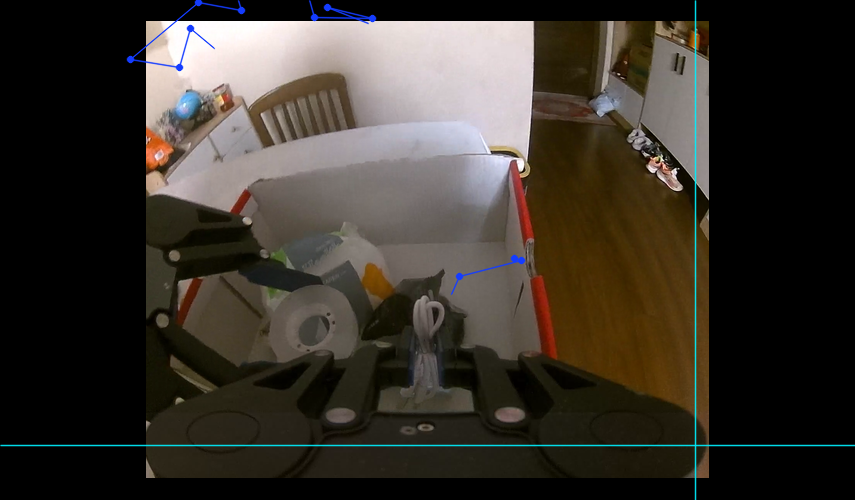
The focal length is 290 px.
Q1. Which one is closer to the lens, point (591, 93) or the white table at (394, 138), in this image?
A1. the white table at (394, 138)

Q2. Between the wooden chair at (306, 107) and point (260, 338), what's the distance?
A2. 101.0 cm

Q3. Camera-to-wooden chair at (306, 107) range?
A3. 96.2 cm

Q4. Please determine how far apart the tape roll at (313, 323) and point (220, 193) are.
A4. 46.8 cm

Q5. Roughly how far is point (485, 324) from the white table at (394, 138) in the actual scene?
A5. 36.2 cm

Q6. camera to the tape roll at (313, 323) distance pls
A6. 19.4 cm

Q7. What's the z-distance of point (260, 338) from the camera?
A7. 24.9 cm

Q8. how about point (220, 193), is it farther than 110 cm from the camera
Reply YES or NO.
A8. NO

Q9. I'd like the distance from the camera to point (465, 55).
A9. 86.4 cm

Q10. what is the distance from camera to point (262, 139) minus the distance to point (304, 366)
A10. 90.4 cm

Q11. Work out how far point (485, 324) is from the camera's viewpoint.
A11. 24.6 cm

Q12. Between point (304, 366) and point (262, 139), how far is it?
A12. 120.9 cm

